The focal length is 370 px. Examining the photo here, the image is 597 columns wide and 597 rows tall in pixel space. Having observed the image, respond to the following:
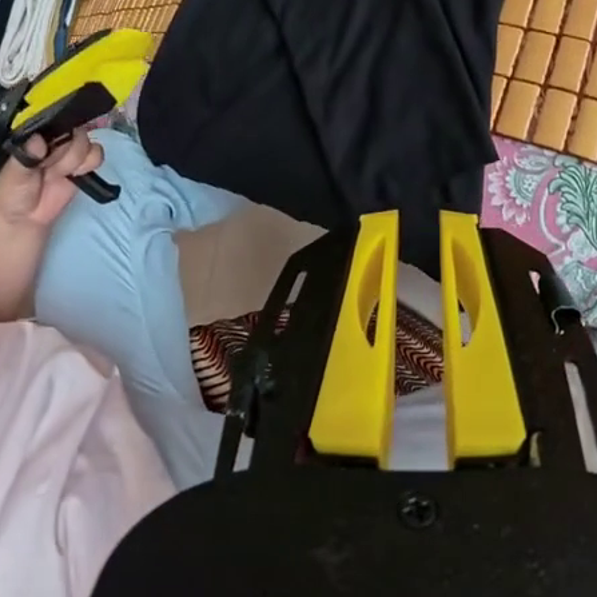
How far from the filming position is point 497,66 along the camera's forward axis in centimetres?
17.8

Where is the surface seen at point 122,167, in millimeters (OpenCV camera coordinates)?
(-237, -153, 457)

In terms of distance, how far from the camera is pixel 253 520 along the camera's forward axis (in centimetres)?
5.4

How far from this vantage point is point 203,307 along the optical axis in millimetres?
1140

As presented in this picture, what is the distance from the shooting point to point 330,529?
2.00 inches

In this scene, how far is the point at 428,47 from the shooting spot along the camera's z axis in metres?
0.202

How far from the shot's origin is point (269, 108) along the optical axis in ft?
0.985

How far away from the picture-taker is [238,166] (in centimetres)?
34.7

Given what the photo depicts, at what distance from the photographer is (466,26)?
0.180 metres

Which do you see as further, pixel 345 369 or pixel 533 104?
pixel 533 104

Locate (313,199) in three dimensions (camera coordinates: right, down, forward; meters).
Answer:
(0.010, -0.082, 0.310)

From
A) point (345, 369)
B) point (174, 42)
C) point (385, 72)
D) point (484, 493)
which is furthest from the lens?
point (174, 42)

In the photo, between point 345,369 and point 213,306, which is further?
point 213,306

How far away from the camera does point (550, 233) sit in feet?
0.602

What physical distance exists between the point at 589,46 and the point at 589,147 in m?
0.068

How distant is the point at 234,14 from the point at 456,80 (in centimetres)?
24.2

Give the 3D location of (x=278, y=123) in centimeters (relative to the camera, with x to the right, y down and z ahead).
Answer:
(-2.3, -14.4, 29.9)

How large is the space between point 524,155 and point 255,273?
2.822ft

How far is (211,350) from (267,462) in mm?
405

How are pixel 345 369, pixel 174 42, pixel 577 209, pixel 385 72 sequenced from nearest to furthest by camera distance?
pixel 345 369
pixel 577 209
pixel 385 72
pixel 174 42

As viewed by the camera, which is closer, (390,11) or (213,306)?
(390,11)

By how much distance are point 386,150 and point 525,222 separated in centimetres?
10.9

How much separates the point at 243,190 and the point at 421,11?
0.233 m
